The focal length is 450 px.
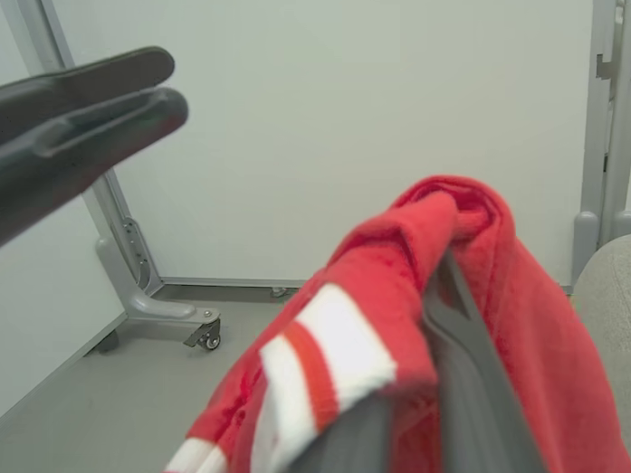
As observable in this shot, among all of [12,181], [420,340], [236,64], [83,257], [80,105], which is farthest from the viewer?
[83,257]

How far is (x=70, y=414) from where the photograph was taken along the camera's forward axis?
920 millimetres

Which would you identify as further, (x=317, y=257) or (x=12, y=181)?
(x=317, y=257)

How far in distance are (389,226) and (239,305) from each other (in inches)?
41.83

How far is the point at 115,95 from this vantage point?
15.7 cm

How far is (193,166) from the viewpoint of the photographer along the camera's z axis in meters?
0.962

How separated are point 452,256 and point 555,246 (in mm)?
779

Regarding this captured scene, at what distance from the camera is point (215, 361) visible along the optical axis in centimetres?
95.7

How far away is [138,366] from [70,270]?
0.781ft

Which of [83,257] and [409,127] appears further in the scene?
[83,257]

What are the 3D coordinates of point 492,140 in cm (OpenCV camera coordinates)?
(30.0, -16.4, 71.3)

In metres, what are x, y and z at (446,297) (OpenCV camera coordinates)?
(0.025, 0.012, 0.084)

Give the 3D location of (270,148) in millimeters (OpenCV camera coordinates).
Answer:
(-85, -169, 879)

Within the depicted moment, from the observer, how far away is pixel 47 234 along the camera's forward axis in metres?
0.876

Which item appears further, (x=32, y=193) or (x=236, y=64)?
(x=236, y=64)

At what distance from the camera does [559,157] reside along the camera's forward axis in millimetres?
683

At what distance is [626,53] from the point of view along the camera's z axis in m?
0.576

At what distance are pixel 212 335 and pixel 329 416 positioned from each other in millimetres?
954

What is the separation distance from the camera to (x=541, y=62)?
2.062 ft

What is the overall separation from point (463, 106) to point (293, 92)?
11.97 inches

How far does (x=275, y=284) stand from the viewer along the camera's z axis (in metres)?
1.037

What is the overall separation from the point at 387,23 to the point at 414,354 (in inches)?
28.68

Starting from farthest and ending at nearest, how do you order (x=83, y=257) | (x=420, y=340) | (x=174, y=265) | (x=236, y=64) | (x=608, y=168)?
(x=174, y=265)
(x=83, y=257)
(x=236, y=64)
(x=608, y=168)
(x=420, y=340)
